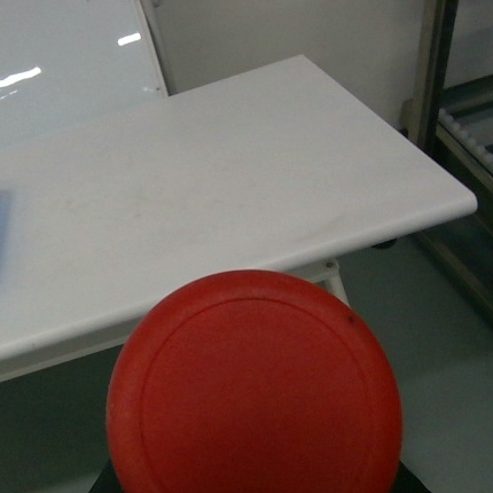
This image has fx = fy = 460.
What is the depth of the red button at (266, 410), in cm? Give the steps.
Real span ≈ 4.0 cm
Endpoints: (107, 410), (401, 410)
Span in the image = 401 − 107 = 294 px
Depth = focal length × real span / span in the image = 460 × 4.0 / 294 = 6.3 cm
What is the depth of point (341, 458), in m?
0.059
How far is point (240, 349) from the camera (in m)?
0.062
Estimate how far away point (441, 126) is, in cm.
123.3
